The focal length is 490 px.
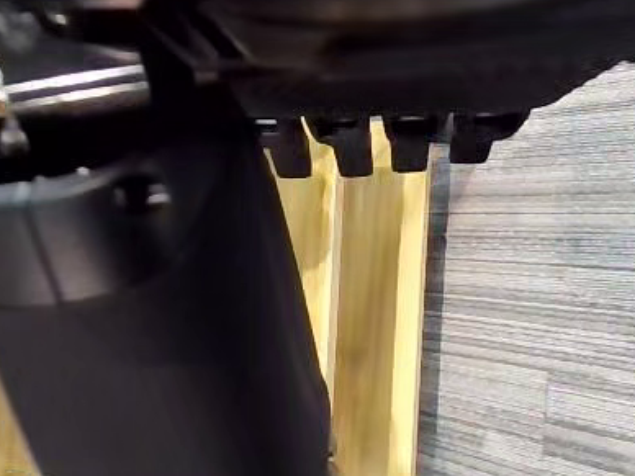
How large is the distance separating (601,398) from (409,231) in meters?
0.284

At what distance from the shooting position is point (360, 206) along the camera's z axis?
0.544 metres

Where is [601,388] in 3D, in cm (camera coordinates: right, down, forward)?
(31.8, 16.8, 52.7)

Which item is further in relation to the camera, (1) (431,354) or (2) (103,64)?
(1) (431,354)

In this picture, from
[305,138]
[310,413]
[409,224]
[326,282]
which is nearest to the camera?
[310,413]

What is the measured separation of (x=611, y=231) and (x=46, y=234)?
595mm

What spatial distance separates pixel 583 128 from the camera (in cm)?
54.6

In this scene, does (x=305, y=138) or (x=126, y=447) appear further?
(x=305, y=138)

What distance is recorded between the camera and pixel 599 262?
0.531 meters

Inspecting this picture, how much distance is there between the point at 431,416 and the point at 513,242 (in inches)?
10.18

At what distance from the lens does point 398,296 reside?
580mm

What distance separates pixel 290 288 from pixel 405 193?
52.7 centimetres

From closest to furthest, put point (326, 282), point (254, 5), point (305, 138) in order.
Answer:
point (254, 5)
point (305, 138)
point (326, 282)

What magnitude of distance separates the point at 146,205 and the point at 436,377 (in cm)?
65.8

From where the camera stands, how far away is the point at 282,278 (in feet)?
0.210

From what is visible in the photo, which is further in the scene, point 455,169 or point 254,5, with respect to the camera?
point 455,169

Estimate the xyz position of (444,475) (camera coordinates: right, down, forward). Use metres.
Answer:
(0.169, 0.314, 0.639)

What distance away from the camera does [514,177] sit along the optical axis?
594 millimetres

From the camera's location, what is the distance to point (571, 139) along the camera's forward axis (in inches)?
21.80

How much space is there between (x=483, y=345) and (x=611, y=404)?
15.3cm

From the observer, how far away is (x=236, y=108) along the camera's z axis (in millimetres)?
61

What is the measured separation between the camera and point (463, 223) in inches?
24.95

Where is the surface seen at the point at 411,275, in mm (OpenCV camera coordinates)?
(113, 44, 580)
